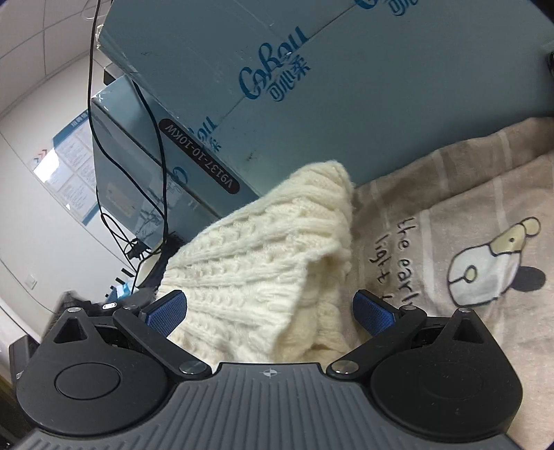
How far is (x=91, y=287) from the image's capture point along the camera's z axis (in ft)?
5.05

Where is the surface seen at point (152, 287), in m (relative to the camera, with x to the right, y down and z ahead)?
(-0.196, 0.096, 0.396)

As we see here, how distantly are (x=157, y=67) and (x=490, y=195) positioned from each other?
0.22 metres

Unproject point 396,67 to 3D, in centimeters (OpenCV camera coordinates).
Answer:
(6.6, -8.4, 10.1)

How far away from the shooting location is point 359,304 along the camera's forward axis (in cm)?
10.8

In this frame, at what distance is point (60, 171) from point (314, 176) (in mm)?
2238

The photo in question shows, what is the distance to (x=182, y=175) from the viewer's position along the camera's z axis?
0.25 m

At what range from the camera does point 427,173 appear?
0.416 feet

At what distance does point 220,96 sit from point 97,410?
167 mm

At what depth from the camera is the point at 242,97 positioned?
0.14 meters

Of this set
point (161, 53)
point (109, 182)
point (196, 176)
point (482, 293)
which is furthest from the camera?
point (109, 182)

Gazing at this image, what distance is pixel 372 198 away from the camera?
0.16 m

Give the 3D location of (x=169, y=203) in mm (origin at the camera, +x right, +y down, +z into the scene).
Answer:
(-122, -33, 298)

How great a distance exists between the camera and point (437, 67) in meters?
0.09

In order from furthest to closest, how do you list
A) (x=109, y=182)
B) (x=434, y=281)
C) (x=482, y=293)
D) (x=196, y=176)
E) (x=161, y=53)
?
(x=109, y=182) > (x=196, y=176) > (x=161, y=53) > (x=434, y=281) > (x=482, y=293)

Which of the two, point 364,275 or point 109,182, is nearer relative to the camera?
point 364,275

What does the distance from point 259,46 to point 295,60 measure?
22 millimetres

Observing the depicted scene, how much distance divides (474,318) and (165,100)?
0.22m

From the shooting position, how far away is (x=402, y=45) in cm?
9.1

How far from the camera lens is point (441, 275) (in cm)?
10.4

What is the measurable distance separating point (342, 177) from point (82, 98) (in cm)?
262.5

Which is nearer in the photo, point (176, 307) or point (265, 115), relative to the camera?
point (176, 307)

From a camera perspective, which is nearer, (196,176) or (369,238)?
(369,238)
